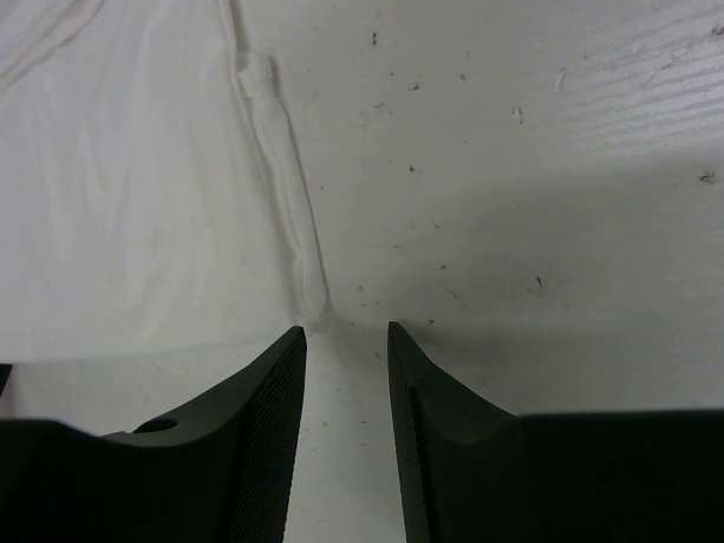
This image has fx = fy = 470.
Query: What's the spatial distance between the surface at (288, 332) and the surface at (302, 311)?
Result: Approximately 3.3 cm.
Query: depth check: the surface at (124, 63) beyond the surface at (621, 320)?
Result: yes
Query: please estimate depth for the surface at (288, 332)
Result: Around 14.0 cm.
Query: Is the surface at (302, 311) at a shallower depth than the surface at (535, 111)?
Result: no
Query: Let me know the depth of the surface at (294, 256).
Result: Depth: 17.0 cm.
